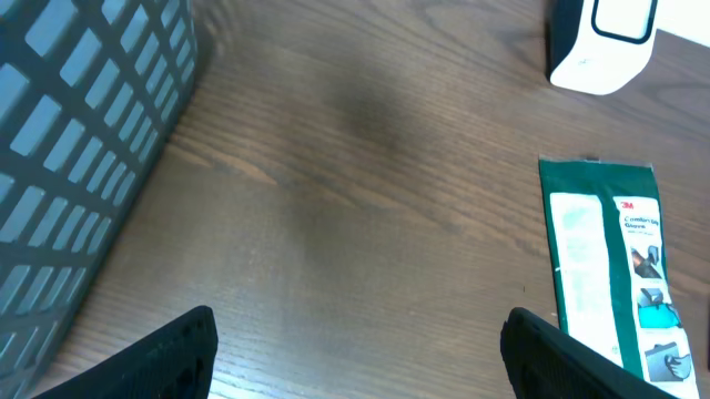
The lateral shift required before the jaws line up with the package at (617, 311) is 9.8 inches to the right.
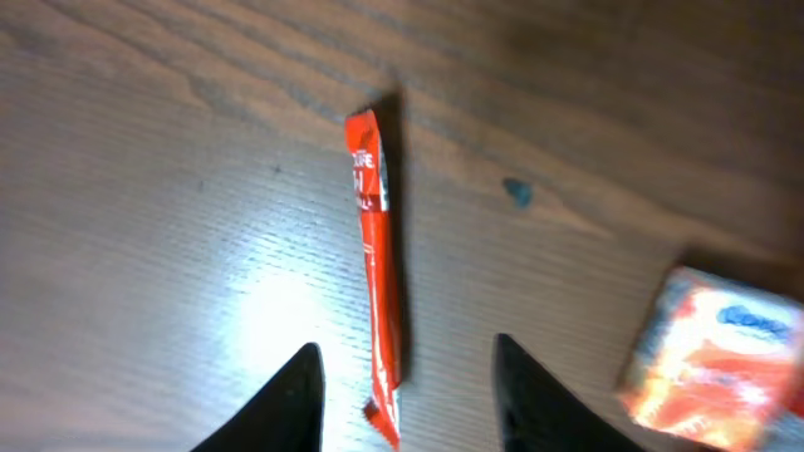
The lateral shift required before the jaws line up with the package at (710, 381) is 5.5 inches to the right.
